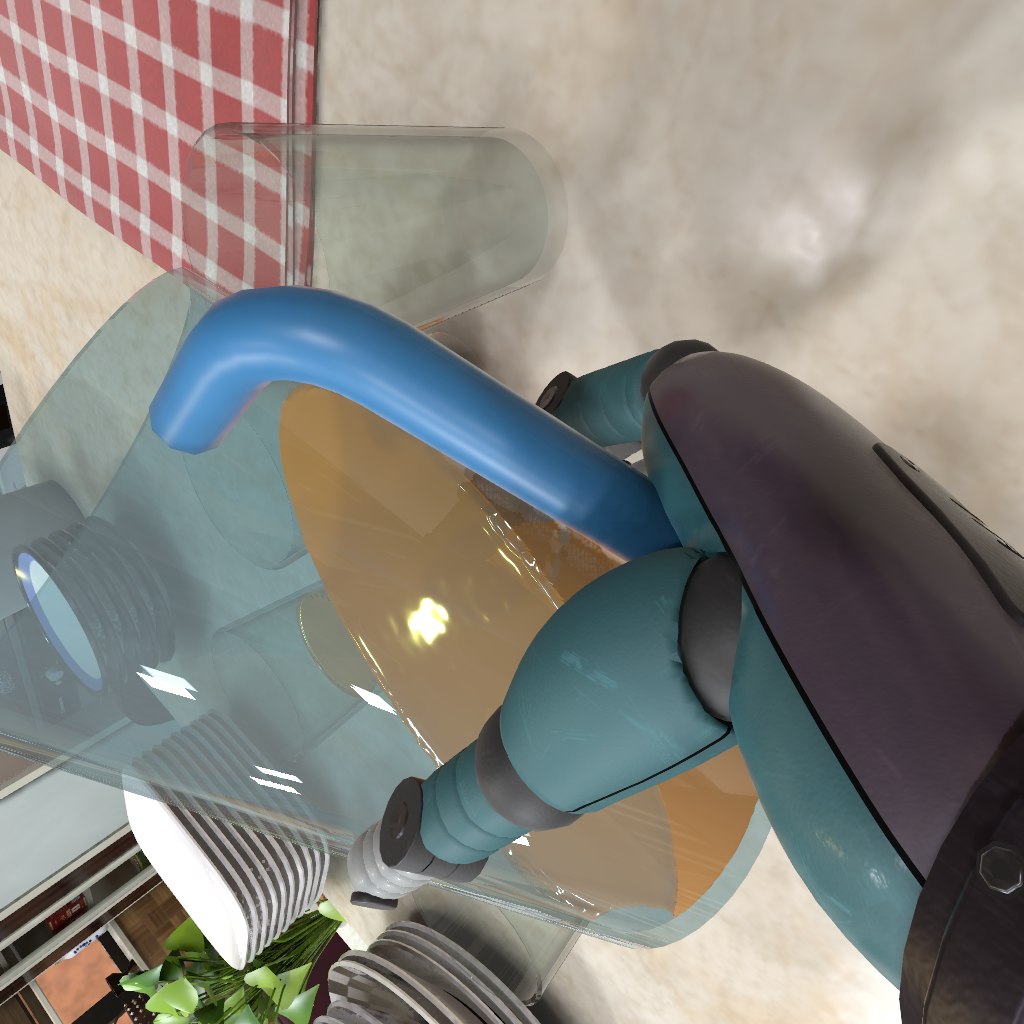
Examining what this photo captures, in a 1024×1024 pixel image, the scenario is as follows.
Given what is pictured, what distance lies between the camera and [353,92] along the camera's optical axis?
0.322 m

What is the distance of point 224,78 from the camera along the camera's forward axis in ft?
1.199

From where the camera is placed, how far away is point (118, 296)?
53.7 centimetres

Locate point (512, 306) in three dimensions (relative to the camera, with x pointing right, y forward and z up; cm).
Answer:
(0.0, 31.3, 8.5)

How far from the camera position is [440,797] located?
137mm

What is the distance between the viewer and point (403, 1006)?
0.608 metres

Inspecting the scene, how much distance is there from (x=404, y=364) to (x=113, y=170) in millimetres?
465

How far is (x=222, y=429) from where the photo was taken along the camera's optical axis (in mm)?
132

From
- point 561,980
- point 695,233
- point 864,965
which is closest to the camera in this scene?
point 695,233

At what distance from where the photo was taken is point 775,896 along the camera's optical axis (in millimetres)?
353

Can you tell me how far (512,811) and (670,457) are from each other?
0.062m

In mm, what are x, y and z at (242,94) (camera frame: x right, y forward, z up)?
(-128, 362, 199)

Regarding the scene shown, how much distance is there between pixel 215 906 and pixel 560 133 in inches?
28.23

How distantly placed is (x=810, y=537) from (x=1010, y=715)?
28mm

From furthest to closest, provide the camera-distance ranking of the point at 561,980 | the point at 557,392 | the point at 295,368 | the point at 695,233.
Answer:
the point at 561,980 → the point at 695,233 → the point at 557,392 → the point at 295,368

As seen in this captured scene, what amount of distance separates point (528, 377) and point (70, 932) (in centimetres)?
359.1

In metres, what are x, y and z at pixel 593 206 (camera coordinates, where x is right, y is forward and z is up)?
(0.029, 0.271, 0.109)

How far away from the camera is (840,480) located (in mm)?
96

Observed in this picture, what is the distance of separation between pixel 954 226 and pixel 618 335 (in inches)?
4.49

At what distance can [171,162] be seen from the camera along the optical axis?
0.422 meters

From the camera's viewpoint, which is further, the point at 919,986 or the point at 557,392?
the point at 557,392

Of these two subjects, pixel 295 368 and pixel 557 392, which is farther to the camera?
pixel 557 392

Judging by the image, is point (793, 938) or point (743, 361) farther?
point (793, 938)
